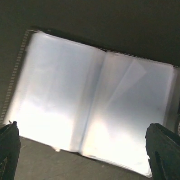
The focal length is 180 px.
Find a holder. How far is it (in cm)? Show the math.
Position in the image: (93, 102)
Opposite edges: (87, 156), (119, 52)
Span in the image = √((119 - 87)² + (156 - 52)²) = 109 px
Real span ≈ 9.9 cm
Depth = focal length · real span / span in the image = 180 · 9.9 / 109 = 16.3 cm
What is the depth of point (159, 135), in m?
0.08
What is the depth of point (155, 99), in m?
0.16
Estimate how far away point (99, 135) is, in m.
0.16
